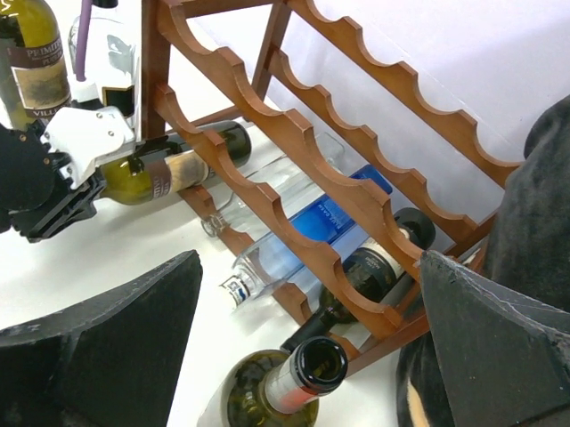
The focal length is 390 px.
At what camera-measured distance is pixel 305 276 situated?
1.650 feet

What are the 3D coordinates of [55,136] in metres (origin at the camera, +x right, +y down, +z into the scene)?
(-0.195, -0.066, 0.343)

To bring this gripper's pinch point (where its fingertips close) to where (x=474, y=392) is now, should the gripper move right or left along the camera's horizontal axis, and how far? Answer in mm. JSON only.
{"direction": "right", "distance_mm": 40}

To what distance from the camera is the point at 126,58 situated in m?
0.440

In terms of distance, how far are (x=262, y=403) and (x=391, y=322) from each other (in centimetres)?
18.1

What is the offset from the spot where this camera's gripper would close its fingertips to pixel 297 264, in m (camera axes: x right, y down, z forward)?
(0.006, 0.044, 0.316)

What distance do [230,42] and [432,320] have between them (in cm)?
77.5

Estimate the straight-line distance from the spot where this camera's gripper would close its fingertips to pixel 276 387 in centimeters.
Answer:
12.2

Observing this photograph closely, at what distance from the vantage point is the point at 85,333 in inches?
3.04

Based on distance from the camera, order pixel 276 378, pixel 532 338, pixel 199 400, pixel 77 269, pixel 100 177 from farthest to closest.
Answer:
pixel 77 269
pixel 199 400
pixel 100 177
pixel 276 378
pixel 532 338

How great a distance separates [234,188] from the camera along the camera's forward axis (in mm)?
456

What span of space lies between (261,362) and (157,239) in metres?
0.298

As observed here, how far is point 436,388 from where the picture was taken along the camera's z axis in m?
0.364

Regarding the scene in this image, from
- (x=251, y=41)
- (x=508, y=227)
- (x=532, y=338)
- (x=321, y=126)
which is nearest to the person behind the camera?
(x=532, y=338)

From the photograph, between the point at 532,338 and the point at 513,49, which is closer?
the point at 532,338

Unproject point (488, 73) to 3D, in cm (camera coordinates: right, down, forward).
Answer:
(26.2, -18.0, 47.4)

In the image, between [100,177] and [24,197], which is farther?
[100,177]

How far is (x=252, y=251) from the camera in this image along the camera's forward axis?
463 mm

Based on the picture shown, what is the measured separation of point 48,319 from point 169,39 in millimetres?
390

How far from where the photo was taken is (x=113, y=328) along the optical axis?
8.7 cm

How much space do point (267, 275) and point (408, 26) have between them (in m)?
0.391

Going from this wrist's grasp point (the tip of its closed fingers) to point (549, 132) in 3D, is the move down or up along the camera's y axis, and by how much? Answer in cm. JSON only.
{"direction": "up", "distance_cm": 7.8}

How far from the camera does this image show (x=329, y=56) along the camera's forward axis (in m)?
0.628

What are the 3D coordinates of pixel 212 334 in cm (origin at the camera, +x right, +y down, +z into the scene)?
(-8.8, 14.9, 47.8)

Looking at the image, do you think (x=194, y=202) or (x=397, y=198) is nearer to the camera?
(x=194, y=202)

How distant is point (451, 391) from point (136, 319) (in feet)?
0.303

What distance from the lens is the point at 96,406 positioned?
0.081m
